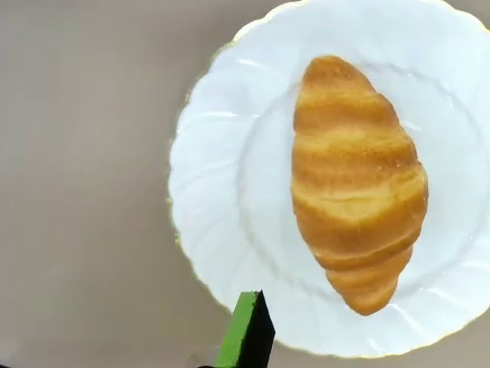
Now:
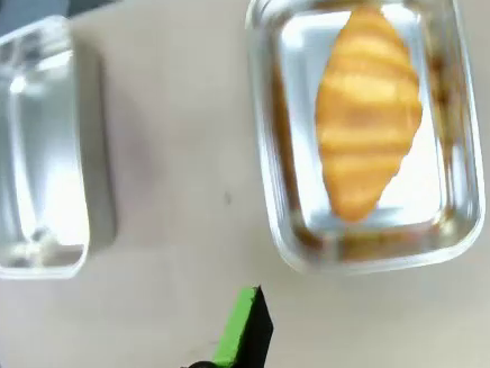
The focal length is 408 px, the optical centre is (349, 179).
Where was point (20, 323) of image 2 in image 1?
out of view
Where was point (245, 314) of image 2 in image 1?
on the gripper
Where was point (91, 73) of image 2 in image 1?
out of view
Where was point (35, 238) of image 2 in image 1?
out of view
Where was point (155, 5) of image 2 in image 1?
out of view
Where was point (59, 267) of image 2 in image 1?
out of view
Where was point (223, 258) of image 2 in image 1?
out of view
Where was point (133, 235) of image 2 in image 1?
out of view
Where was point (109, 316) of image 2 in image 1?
out of view
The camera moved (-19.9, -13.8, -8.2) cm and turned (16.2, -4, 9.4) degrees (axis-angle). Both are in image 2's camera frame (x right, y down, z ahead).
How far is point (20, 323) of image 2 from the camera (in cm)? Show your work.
Same point in image 1: out of view, so can't triangulate
Estimated depth ≈ 28.9 cm
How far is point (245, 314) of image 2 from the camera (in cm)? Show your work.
Same point in image 1: it moves with the camera, so can't triangulate
Estimated depth ≈ 11.9 cm
